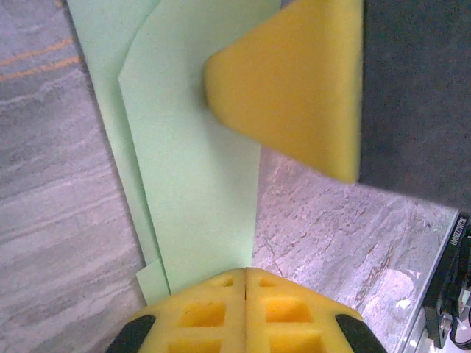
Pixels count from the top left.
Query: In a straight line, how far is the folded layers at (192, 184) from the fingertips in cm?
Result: 3.8
